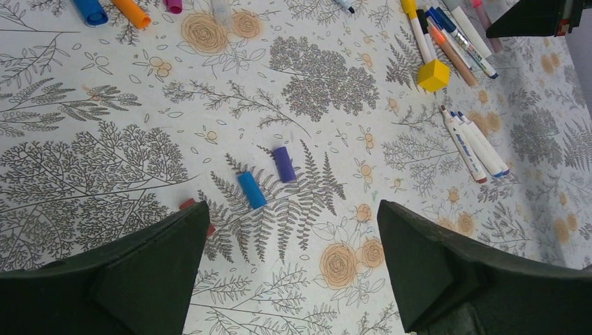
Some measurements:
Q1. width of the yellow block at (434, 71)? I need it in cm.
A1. 3.9cm wide.

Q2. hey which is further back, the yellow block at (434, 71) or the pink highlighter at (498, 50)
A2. That's the pink highlighter.

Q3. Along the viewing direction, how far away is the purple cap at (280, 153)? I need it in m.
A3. Maybe 0.263m.

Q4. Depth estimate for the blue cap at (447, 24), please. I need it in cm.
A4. Its depth is about 40.8cm.

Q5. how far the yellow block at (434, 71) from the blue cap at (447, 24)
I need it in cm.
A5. Close to 11.0cm.

